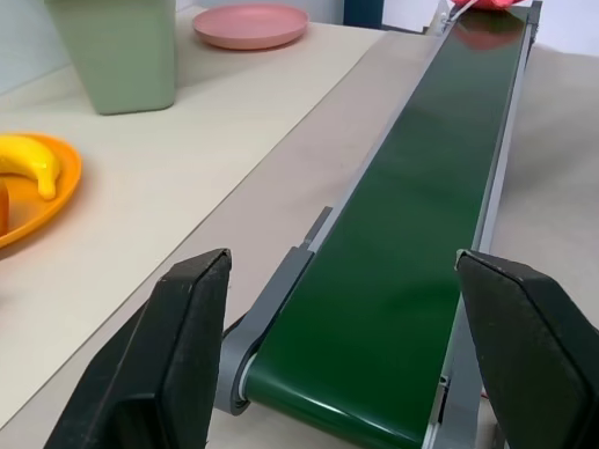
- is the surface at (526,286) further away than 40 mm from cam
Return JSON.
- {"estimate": true}
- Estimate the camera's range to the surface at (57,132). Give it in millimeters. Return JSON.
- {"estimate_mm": 509}
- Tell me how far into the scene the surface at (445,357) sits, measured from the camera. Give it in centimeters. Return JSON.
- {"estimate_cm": 19.4}
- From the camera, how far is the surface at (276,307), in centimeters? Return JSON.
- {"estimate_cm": 21.6}
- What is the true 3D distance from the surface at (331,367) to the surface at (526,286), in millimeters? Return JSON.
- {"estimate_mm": 130}
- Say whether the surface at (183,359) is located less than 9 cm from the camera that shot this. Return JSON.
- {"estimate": true}
